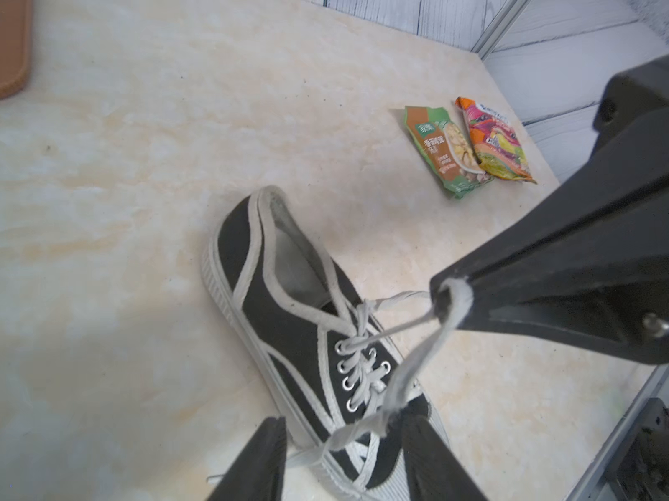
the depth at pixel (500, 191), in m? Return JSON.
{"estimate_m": 0.458}
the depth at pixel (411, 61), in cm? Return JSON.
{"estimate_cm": 52.0}
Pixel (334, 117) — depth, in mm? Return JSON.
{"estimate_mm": 360}
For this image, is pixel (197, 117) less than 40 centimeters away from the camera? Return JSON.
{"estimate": true}
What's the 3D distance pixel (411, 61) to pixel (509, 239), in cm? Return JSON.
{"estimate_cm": 54.6}
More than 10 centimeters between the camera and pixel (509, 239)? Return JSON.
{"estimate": false}
